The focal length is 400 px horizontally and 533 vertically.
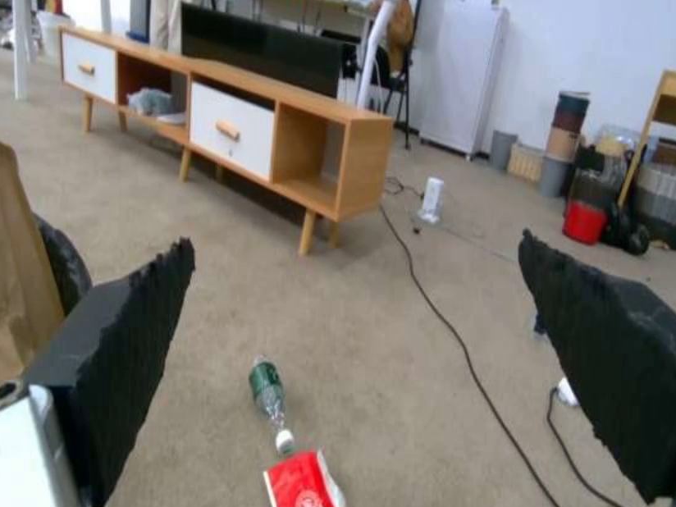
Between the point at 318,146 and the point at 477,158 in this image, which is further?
the point at 477,158

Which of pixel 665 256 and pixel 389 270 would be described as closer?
pixel 389 270

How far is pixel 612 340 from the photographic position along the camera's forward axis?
3.40 inches

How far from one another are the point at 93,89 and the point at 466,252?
185.2 cm

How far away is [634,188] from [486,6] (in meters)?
1.717

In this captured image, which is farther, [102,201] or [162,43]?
[162,43]

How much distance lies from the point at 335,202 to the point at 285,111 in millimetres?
294

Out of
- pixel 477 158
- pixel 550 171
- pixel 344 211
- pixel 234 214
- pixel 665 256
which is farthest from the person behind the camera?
pixel 477 158

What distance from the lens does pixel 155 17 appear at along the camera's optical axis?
96.73 inches

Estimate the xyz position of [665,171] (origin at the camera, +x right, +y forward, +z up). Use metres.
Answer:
(2.068, 2.573, 0.386)

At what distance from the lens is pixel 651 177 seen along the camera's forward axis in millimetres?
2572

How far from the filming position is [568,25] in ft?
11.437

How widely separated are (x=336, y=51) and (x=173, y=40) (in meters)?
1.388

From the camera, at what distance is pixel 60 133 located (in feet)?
6.265

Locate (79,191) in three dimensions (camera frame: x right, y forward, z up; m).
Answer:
(-0.952, 1.438, 0.171)

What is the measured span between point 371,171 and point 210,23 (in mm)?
1063

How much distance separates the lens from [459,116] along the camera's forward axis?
12.495ft

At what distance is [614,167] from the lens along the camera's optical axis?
8.032ft

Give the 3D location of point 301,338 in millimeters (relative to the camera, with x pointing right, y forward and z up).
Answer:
(-94, 1024, -164)

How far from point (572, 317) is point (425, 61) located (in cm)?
440.6

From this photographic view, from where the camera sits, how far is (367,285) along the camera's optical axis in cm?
133.5

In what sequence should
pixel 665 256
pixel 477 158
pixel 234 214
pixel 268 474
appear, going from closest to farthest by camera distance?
pixel 268 474
pixel 234 214
pixel 665 256
pixel 477 158

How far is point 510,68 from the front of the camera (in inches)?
147.98
